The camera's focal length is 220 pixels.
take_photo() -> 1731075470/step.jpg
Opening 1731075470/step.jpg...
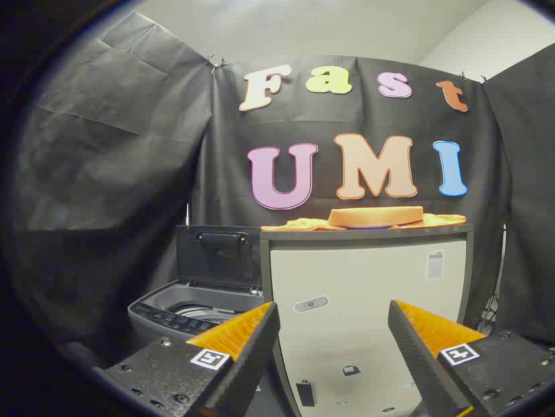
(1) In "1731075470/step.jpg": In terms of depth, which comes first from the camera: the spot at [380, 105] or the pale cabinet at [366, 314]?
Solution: The pale cabinet at [366, 314].
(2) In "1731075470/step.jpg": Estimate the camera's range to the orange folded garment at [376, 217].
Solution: 310 mm.
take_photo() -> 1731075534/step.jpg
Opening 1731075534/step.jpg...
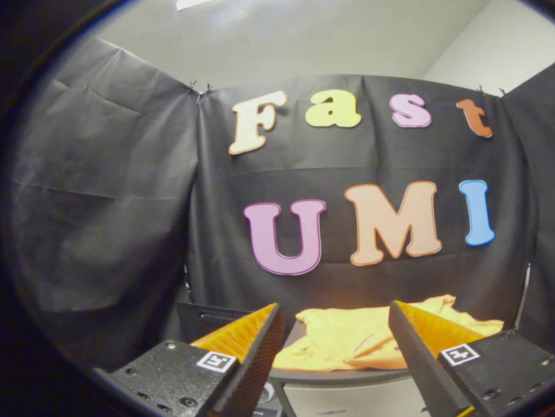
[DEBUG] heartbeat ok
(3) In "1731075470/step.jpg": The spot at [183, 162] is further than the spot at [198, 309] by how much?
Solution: 238 mm.
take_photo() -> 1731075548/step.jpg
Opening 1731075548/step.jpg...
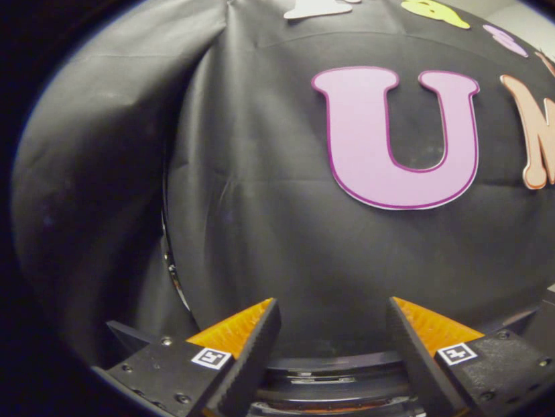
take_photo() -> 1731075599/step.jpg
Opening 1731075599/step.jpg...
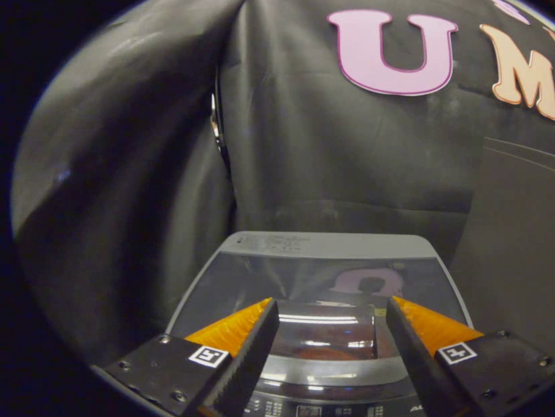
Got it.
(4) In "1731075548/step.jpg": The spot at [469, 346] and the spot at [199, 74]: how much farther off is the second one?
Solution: 258 mm.
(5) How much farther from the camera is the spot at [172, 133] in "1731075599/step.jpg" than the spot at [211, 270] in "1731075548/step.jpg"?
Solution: 57 mm.
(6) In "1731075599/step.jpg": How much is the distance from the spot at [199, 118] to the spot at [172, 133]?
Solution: 82 mm.
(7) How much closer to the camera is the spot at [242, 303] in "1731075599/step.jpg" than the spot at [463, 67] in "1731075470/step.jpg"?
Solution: 540 mm.
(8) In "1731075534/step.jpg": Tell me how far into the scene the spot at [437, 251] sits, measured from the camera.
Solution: 566 mm.
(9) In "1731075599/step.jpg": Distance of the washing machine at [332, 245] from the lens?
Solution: 307 mm.
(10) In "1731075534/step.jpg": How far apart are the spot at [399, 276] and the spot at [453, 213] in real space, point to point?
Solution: 317 mm.
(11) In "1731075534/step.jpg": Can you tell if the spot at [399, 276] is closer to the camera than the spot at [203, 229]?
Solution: Yep.
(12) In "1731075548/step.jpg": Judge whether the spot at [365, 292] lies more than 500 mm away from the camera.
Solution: Nope.
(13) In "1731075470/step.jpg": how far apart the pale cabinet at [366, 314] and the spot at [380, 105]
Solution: 933 mm.
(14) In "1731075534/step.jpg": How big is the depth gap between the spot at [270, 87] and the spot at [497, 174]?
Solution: 355 mm.
